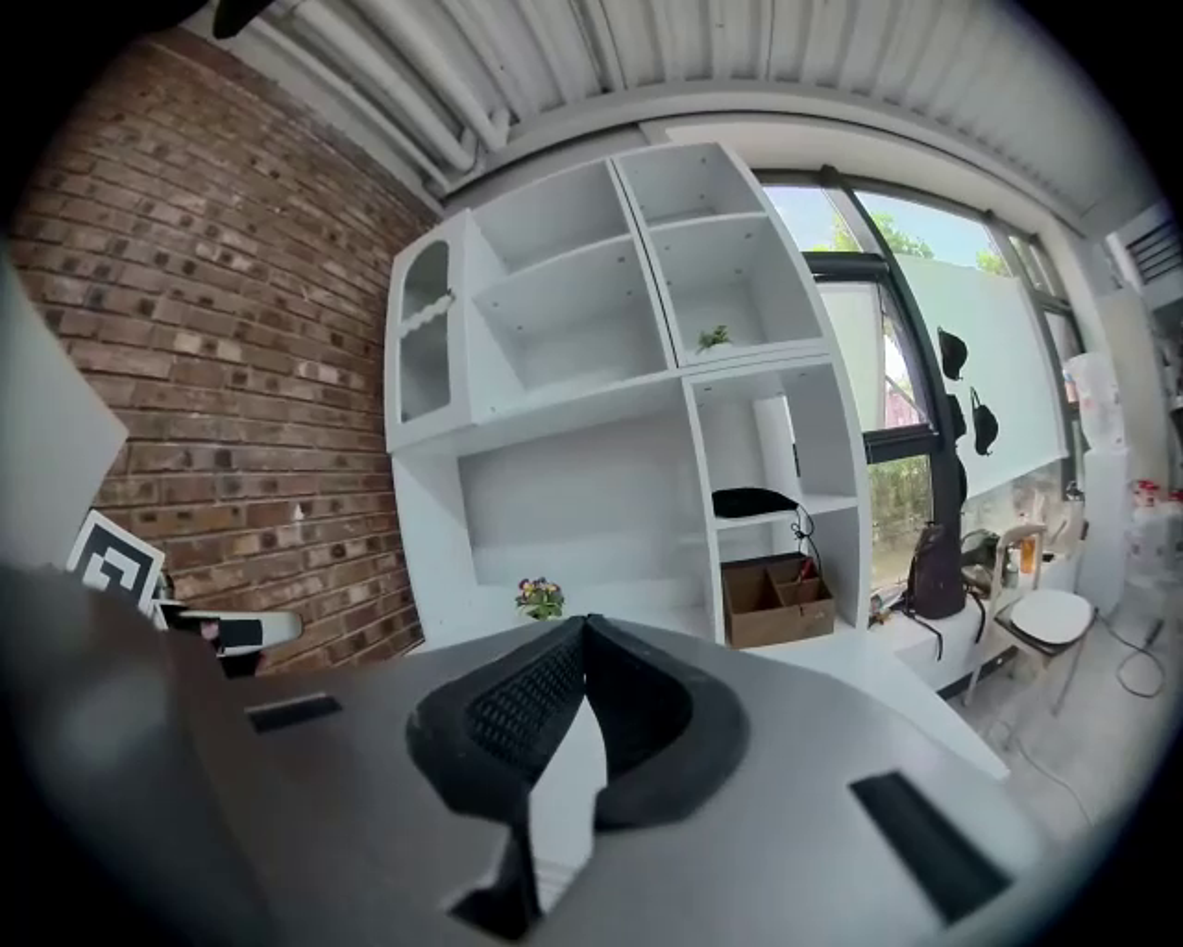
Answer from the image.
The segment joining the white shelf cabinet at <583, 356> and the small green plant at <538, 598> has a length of 0.62 m.
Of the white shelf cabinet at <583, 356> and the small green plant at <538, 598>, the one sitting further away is the white shelf cabinet.
